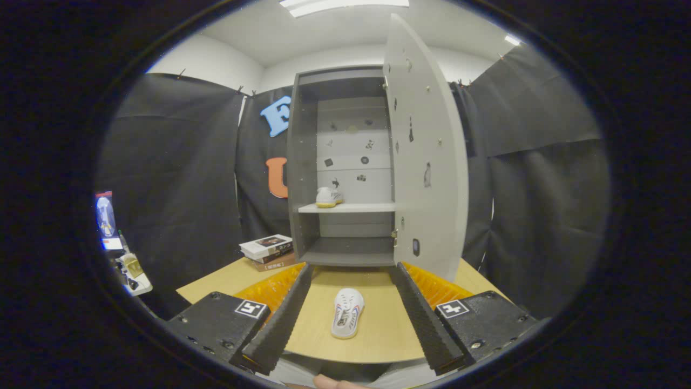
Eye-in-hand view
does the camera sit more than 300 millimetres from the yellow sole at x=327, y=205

yes

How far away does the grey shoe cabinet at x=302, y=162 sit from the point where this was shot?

646 millimetres

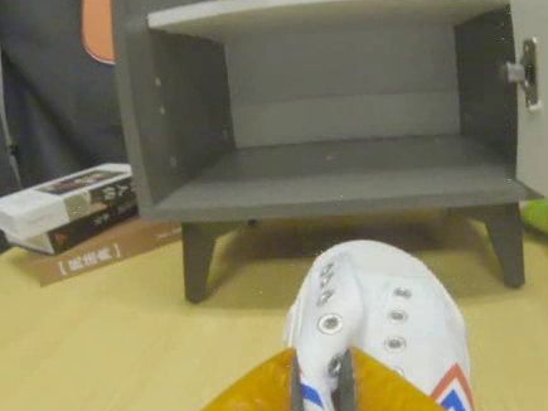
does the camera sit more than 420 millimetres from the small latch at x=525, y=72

no

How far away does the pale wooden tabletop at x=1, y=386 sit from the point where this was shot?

284 millimetres

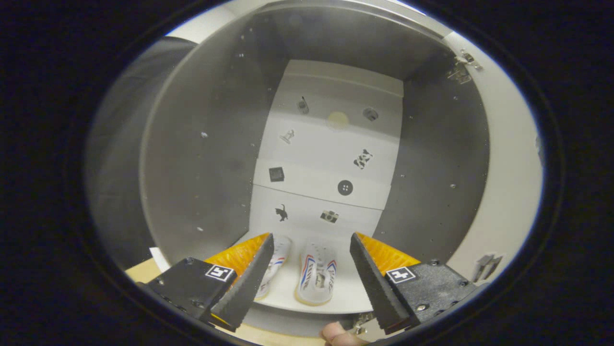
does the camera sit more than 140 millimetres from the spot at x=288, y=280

yes

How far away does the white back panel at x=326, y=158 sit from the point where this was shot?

366 millimetres

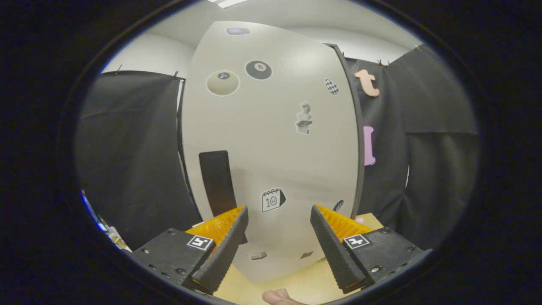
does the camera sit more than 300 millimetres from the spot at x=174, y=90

yes

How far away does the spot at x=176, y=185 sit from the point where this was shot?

838 millimetres

